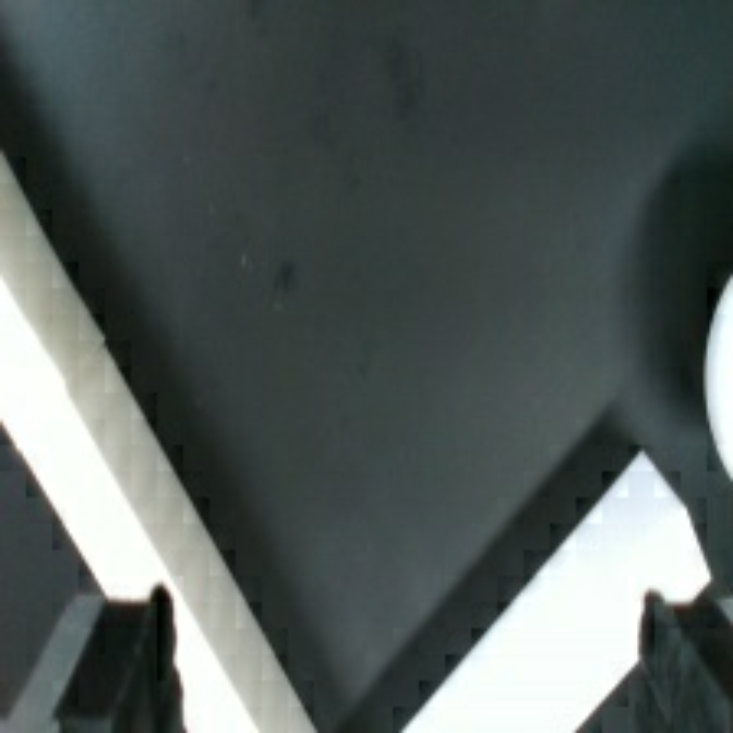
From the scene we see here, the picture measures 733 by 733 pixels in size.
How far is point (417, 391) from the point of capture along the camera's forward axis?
206mm

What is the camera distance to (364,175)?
0.628 feet

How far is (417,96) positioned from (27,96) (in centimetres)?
13.8

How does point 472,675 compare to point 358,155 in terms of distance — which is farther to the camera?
point 472,675

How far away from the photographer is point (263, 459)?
0.21 m

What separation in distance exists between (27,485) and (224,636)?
0.09m

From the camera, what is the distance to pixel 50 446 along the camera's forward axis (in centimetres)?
17.1

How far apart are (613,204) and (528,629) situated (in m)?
0.10

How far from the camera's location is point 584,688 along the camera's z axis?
7.60 inches

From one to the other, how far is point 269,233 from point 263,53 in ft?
0.12

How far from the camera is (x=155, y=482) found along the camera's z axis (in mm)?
192

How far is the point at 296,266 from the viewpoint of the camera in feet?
0.64

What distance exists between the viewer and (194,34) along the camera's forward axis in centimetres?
18.2

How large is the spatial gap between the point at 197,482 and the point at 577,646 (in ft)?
0.49

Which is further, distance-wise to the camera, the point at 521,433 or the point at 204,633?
the point at 521,433

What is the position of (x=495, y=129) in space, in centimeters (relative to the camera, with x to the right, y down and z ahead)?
(4.6, -4.8, 19.0)

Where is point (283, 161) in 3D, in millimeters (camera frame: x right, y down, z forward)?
(-33, -41, 190)

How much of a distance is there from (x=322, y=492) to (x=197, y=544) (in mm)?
49

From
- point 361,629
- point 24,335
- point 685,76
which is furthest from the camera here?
point 361,629

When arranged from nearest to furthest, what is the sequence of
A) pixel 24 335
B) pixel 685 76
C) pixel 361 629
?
pixel 24 335 → pixel 685 76 → pixel 361 629

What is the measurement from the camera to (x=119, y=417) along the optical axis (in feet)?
0.62

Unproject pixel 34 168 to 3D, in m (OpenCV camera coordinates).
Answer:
(-0.122, -0.039, 0.187)
